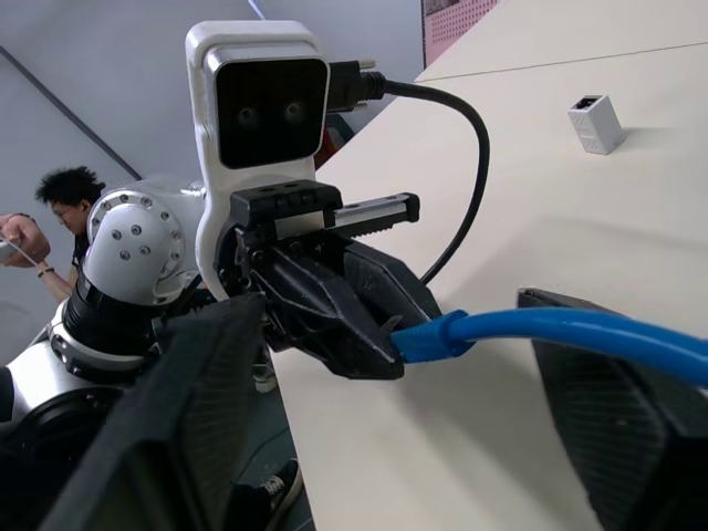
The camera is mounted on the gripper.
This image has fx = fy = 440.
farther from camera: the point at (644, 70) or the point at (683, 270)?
The point at (644, 70).
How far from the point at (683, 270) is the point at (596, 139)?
120 millimeters.
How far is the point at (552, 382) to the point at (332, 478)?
190 millimeters.
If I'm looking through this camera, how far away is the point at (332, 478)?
241 millimeters.
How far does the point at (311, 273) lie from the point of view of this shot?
131 millimeters.
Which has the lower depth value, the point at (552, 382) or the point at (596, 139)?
The point at (552, 382).
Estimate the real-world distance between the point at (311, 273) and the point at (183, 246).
124 millimeters.
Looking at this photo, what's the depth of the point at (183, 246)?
228 millimeters.
